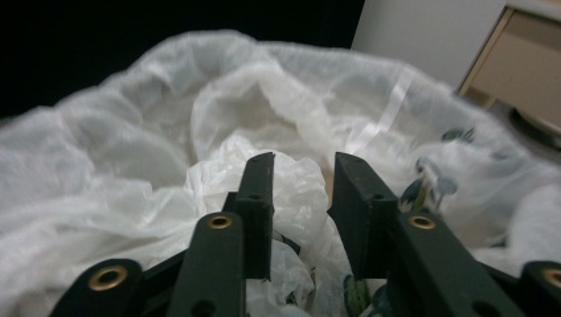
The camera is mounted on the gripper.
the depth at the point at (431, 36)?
140.7cm

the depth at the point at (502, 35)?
119.6cm

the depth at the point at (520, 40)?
115.4cm

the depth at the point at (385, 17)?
157.2cm

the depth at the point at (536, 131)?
165.4cm

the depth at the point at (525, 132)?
164.7cm

